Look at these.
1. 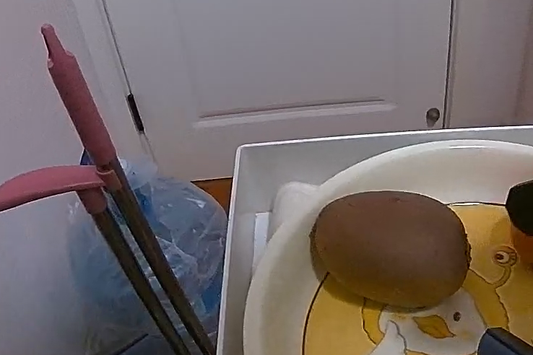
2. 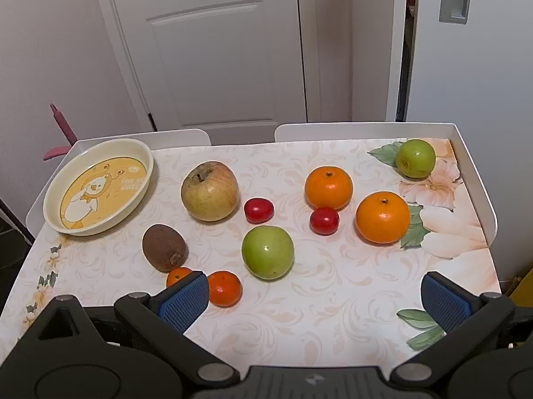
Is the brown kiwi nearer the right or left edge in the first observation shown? right
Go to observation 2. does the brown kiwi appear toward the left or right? left
